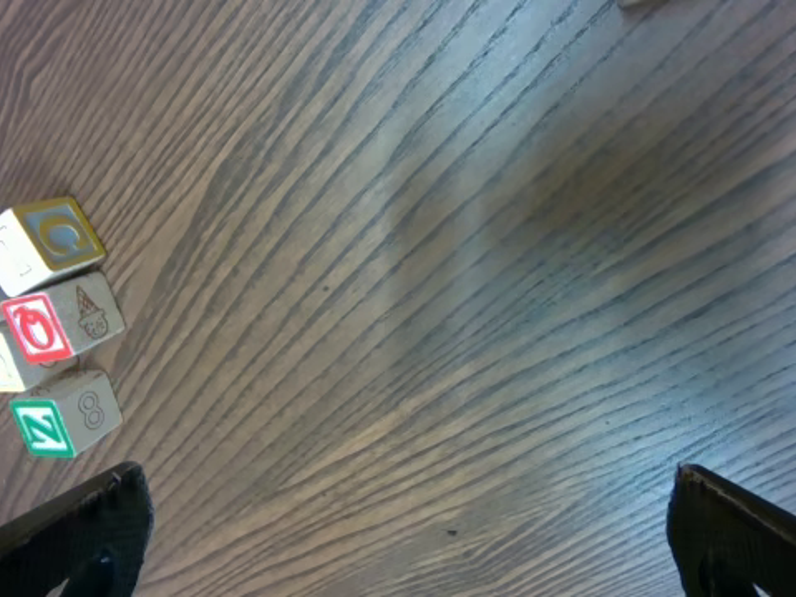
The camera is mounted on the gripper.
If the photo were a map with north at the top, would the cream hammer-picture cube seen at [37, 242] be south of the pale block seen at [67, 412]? no
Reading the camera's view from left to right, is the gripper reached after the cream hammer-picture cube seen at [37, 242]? yes
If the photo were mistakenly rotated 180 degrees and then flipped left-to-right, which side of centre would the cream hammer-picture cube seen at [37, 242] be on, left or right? left
